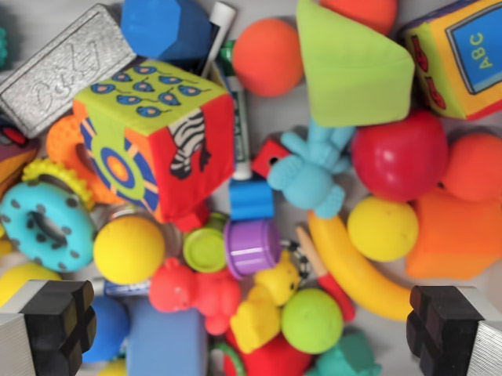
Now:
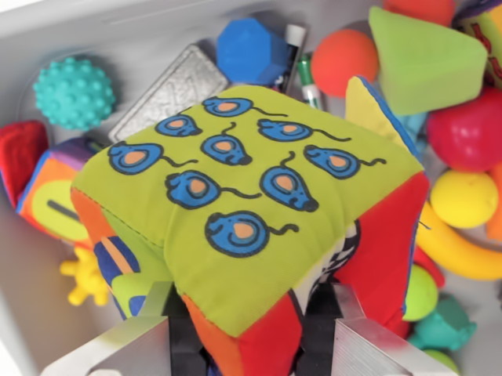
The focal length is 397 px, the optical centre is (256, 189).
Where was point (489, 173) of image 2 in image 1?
[413, 205]
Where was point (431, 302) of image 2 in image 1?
[333, 336]
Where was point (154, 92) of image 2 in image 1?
[50, 52]
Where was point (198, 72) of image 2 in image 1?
[104, 37]
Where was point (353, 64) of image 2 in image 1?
[275, 59]
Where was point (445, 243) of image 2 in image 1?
[356, 273]
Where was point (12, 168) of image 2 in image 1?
out of view
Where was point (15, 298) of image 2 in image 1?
out of view
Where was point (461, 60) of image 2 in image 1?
[384, 70]
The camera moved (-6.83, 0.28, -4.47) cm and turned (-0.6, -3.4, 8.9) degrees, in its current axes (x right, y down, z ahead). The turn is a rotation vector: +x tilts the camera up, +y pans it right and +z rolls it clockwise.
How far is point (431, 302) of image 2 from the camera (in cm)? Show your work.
Match in image 1: (333, 336)
Lens distortion: small
With the camera's turn undone = (333, 336) rotated by (0.6, 3.4, -8.9) degrees = (379, 318)
Disparity in x = 379 - 431 = -52 px
Pixels from centre = 379 - 256 = 123 px
Depth = (focal length * move right - pixels from centre * move ahead) / disparity = (397 * (-6.83) - 123 * (-4.47)) / (-52) = (-2711.51 - (-549.81)) / (-52) = -2161.7 / (-52) = 41.6 cm
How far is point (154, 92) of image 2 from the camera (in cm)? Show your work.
Match in image 1: (50, 52)
Lens distortion: small
With the camera's turn undone = (50, 52) rotated by (0.6, 3.4, -8.9) degrees = (60, 82)
Disparity in x = 60 - 154 = -94 px
Pixels from centre = 60 - 256 = -196 px
Depth = (focal length * move right - pixels from centre * move ahead) / disparity = (397 * (-6.83) - (-196) * (-4.47)) / (-94) = (-2711.51 - 876.12) / (-94) = -3587.63 / (-94) = 38.2 cm
